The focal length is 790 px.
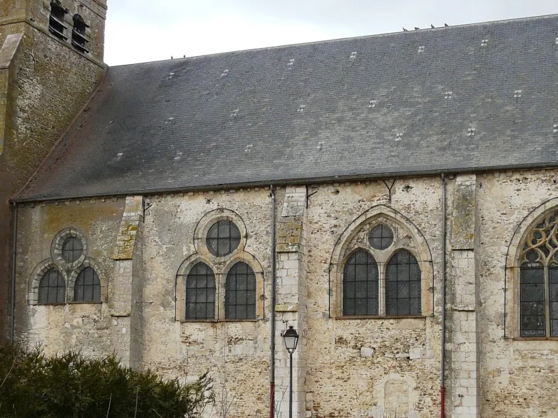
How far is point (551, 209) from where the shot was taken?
1549 cm

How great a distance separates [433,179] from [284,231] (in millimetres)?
3316

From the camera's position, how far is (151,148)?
787 inches

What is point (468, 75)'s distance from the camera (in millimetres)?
18669

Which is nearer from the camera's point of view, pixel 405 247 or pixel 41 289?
pixel 405 247

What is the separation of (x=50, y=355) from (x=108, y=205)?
379 centimetres

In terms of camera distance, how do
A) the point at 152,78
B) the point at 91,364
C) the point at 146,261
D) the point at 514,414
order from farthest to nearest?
the point at 152,78 > the point at 146,261 > the point at 514,414 > the point at 91,364

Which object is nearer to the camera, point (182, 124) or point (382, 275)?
point (382, 275)

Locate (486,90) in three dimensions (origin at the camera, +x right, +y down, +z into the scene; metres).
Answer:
(4.72, -2.68, 18.00)

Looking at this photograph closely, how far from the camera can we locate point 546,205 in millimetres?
15489

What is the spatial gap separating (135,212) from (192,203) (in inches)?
54.1

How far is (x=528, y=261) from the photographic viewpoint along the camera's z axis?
1562 cm

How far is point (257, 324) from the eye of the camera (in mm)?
17150

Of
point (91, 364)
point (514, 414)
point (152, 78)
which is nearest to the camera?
point (91, 364)

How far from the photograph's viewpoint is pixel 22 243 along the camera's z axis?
19592 millimetres

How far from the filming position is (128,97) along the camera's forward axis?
2251 centimetres

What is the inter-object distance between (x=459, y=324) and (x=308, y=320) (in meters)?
3.33

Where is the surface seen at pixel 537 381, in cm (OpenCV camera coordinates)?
(507, 337, 1495)

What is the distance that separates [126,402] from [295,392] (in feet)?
20.8

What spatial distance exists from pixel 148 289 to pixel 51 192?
11.8 ft

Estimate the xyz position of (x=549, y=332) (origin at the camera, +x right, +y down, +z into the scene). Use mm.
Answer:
(5350, 2438, 15146)

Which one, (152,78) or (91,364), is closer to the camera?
(91,364)

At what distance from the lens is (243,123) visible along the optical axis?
19.7 meters
